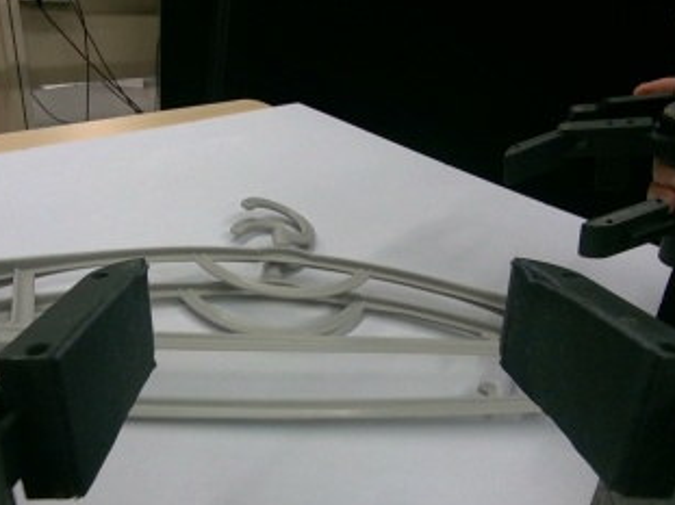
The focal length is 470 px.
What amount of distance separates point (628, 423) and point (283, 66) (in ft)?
4.488

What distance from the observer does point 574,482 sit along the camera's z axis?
245 millimetres

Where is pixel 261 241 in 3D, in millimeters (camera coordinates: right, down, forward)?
(-60, -9, 363)

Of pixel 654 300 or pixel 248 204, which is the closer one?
pixel 248 204

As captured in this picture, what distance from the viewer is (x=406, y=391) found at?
0.269 meters

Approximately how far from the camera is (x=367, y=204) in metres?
0.458

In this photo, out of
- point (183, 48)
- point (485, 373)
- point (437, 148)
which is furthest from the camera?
point (183, 48)

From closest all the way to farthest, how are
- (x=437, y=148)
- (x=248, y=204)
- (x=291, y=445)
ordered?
(x=291, y=445)
(x=248, y=204)
(x=437, y=148)

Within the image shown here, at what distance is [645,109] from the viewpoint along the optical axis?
30.4cm

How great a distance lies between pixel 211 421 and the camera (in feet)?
0.728

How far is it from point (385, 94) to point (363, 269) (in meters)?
0.905

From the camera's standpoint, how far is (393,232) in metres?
0.422

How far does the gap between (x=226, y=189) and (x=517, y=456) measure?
30.7 cm

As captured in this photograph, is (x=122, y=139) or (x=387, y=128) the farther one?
(x=387, y=128)

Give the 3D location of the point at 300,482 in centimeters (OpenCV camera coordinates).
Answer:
(-1.7, 10.2, 20.7)

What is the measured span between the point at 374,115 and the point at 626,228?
986 mm

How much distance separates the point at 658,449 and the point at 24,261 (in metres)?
0.278

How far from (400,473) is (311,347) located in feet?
0.253

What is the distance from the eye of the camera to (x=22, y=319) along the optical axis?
0.215m

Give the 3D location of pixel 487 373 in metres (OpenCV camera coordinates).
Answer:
(0.090, 0.074, 0.296)

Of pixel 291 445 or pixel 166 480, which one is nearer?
pixel 166 480

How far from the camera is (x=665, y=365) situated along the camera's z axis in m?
0.069

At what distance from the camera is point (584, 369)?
8.2 cm
